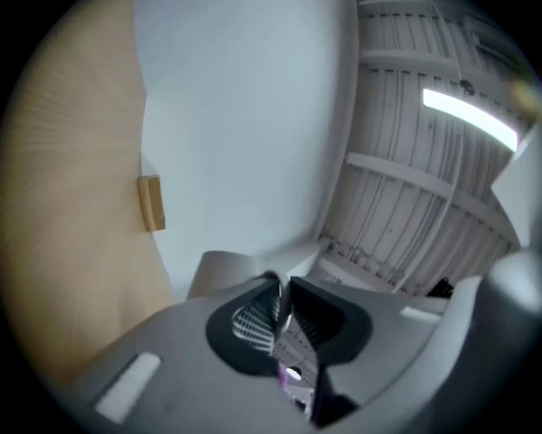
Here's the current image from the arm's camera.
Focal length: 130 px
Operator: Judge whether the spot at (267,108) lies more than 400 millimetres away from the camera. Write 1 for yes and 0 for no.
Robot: 1
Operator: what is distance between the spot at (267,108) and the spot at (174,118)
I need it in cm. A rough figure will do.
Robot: The real-world distance between the spot at (267,108) and the spot at (174,118) is approximately 57 centimetres.
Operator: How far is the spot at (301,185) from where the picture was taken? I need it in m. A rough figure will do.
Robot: The depth of the spot at (301,185) is 1.28 metres.
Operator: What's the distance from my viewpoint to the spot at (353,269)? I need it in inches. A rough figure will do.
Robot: The spot at (353,269) sits 67 inches from the camera.
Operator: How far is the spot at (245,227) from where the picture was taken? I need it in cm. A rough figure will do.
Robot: Along the camera's viewing axis, the spot at (245,227) is 98 centimetres out.
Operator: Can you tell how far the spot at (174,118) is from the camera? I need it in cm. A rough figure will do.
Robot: The distance between the lens and the spot at (174,118) is 42 centimetres.
